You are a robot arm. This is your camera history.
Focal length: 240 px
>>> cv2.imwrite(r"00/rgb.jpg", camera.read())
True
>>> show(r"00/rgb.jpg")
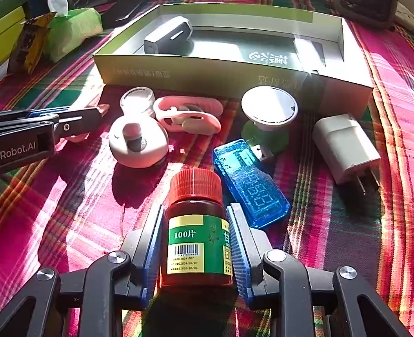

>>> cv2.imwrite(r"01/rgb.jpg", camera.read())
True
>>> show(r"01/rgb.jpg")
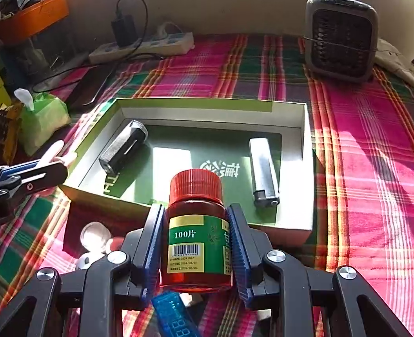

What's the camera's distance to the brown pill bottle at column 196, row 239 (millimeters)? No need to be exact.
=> 96 millimetres
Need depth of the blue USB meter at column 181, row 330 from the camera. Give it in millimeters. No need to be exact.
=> 140 millimetres
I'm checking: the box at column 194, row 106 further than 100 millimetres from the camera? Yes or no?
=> Yes
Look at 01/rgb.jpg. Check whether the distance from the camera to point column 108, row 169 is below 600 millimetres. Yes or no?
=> Yes
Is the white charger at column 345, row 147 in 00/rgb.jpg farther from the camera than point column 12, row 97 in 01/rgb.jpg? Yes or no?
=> No
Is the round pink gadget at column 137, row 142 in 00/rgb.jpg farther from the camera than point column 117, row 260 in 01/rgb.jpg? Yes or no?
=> Yes
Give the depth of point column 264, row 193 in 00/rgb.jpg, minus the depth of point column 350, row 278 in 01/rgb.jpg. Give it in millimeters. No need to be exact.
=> 56 millimetres
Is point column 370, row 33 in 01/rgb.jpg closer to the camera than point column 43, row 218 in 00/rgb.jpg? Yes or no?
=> No
